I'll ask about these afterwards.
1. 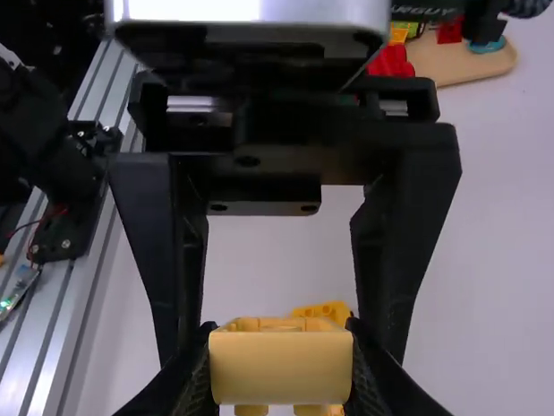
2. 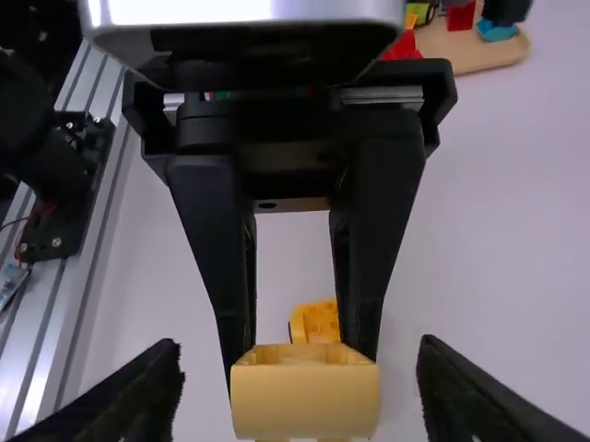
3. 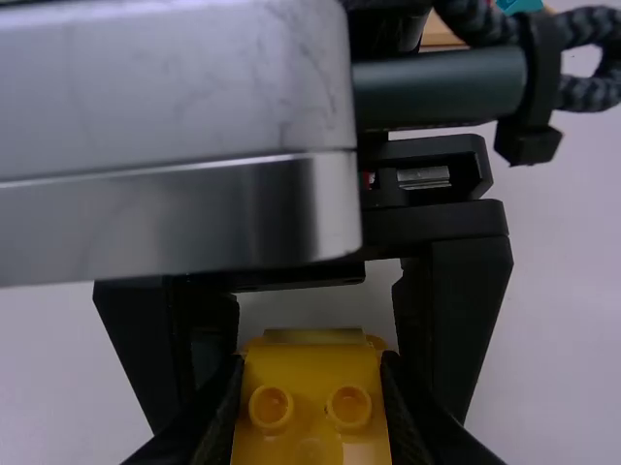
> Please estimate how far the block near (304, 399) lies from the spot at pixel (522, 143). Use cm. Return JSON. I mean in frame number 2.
{"value_cm": 41.1}
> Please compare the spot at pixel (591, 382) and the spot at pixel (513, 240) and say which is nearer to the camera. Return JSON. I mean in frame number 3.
{"value": "spot at pixel (591, 382)"}
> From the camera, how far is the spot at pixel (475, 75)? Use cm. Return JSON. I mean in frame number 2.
{"value_cm": 45.0}
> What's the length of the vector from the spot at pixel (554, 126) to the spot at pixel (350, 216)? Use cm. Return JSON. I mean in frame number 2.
{"value_cm": 40.0}
